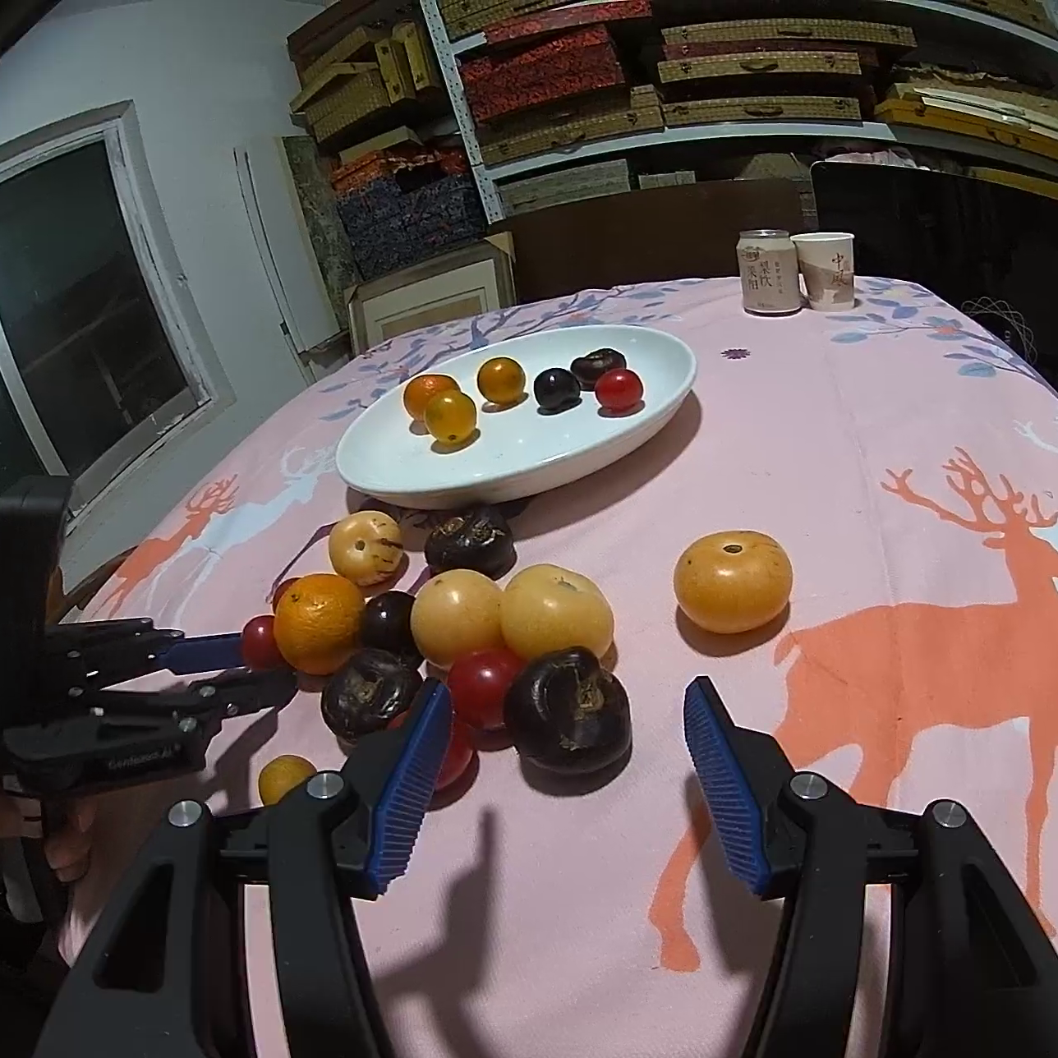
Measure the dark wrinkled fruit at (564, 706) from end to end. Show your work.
Real span ~ 3.9 cm
Endpoints: (542, 655), (592, 771)
Span in the image = sqrt((592 - 542)**2 + (771 - 655)**2) = 126 px
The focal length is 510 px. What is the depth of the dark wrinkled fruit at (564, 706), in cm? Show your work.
Depth = focal length * real span / span in the image = 510 * 3.9 / 126 = 15.8 cm
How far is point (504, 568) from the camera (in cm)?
24.4
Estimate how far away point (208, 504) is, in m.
0.411
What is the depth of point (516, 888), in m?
0.127
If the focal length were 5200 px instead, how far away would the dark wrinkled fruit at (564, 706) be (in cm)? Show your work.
Depth = focal length * real span / span in the image = 5200 * 3.9 / 126 = 161.0 cm
